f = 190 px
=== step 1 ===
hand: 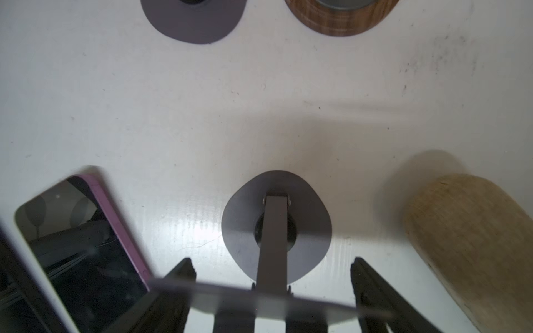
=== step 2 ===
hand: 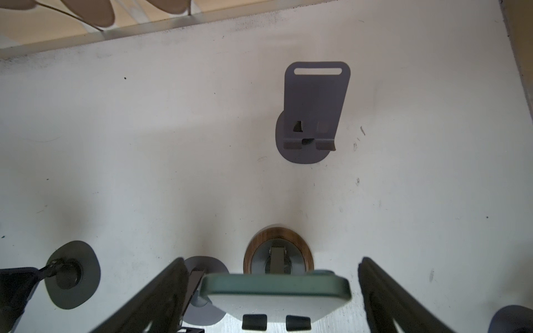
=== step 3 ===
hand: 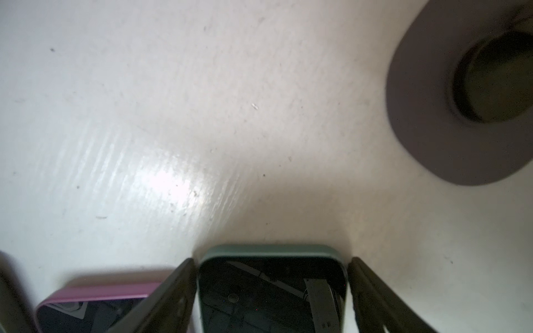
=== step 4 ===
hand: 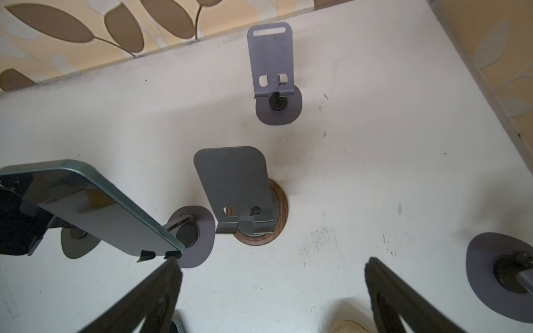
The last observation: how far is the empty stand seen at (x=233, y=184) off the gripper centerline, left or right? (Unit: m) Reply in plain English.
About 0.037 meters to the left, I think.
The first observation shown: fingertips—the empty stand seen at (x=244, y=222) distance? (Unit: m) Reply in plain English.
approx 0.056 meters
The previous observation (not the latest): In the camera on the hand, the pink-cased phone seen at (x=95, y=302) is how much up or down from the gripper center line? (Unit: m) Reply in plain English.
You need 0.007 meters down.
